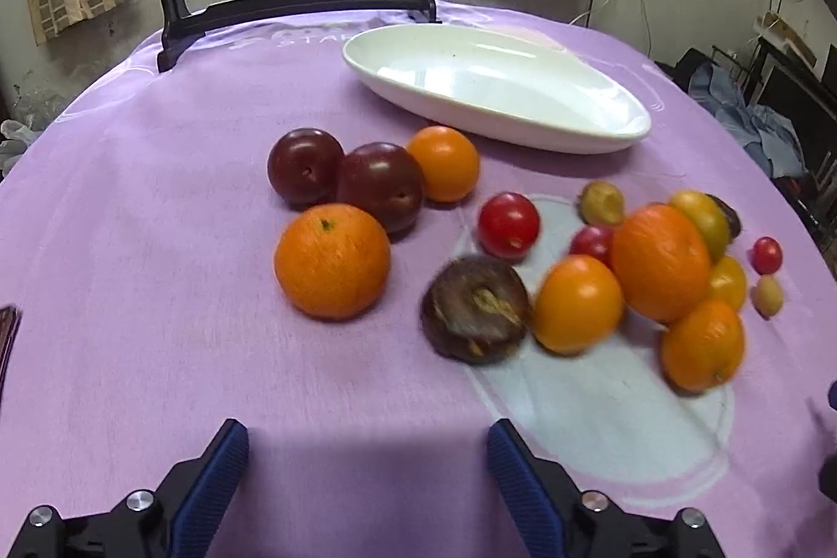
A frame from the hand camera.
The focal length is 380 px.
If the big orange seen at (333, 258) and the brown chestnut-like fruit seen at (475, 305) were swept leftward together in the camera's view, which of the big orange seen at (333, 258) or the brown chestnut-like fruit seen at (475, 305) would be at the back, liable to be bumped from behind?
the brown chestnut-like fruit
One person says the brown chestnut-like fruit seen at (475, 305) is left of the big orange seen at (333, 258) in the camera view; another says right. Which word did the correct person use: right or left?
right
